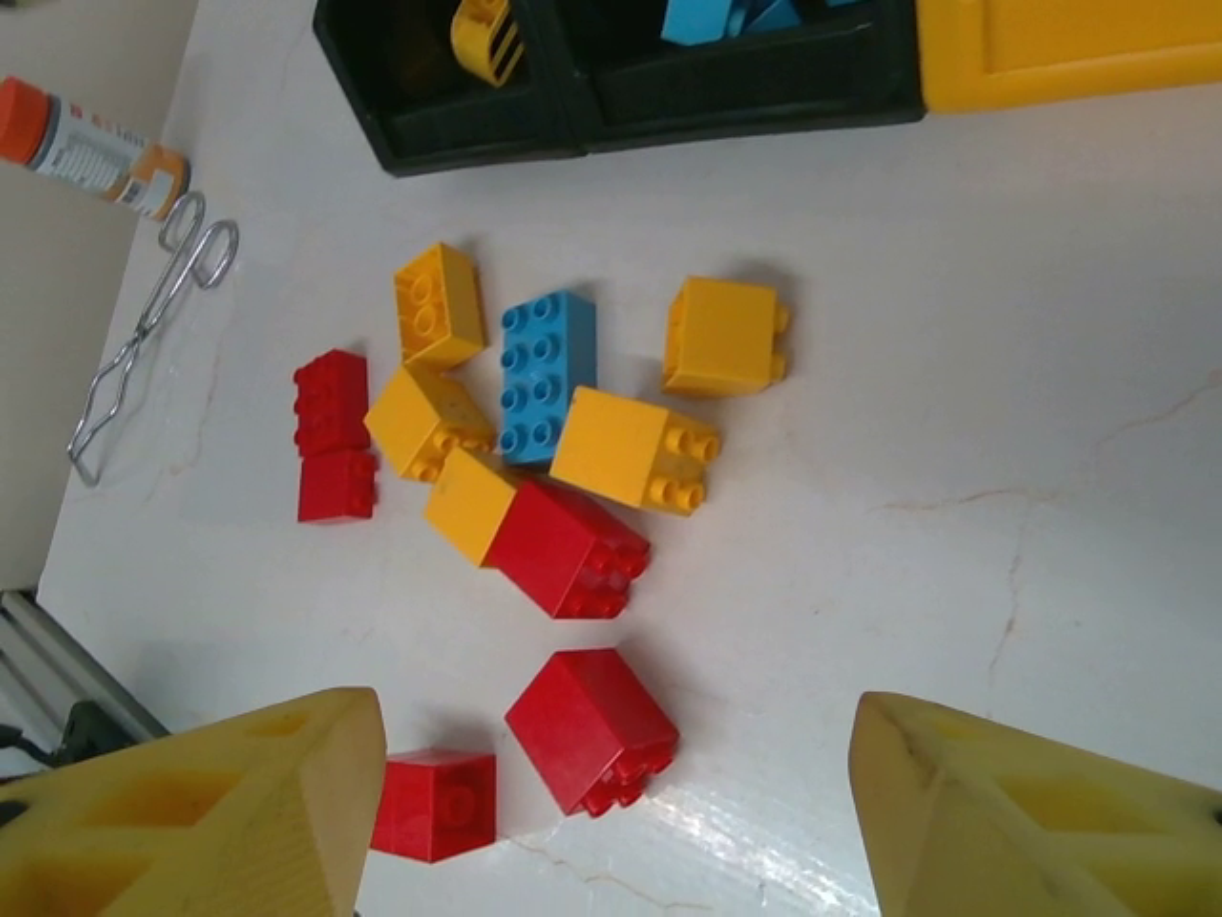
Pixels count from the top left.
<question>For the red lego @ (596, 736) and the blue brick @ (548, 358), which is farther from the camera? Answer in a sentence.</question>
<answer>The blue brick is deeper.</answer>
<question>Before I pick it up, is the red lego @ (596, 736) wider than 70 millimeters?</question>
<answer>No.</answer>
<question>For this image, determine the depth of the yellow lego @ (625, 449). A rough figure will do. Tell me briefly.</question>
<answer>234 millimeters from the camera.</answer>
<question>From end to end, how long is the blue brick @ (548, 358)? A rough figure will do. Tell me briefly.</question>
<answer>Best guess, 61 millimeters.</answer>
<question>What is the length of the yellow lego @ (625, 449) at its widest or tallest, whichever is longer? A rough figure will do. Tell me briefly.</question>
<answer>Roughly 48 millimeters.</answer>
